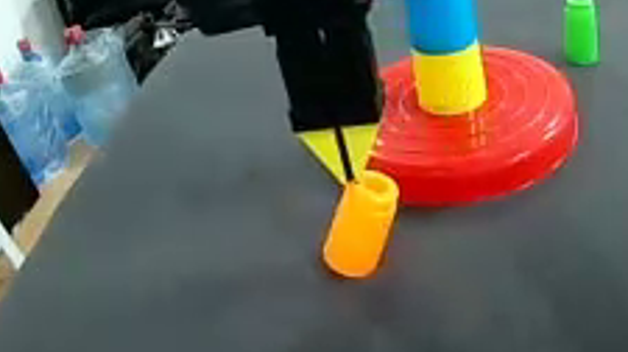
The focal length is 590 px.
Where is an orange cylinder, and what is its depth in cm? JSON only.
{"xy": [364, 219], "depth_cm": 31.6}
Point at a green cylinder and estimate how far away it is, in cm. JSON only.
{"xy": [581, 6], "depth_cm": 43.4}
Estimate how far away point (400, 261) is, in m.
0.331
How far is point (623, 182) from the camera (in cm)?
34.4
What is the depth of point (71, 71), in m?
1.957
